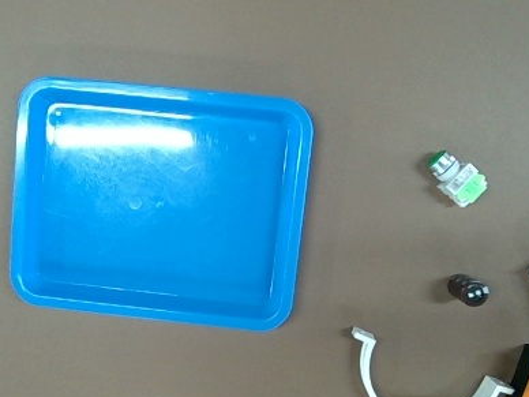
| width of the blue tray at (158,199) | 332 millimetres |
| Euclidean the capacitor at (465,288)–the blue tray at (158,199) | 360 millimetres |
